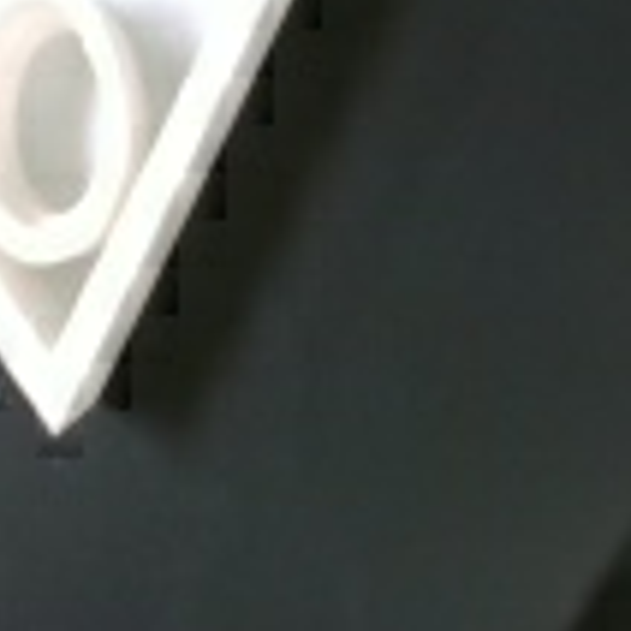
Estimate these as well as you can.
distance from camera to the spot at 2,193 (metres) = 0.194
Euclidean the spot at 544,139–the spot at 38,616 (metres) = 0.132
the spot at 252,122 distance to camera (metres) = 0.216
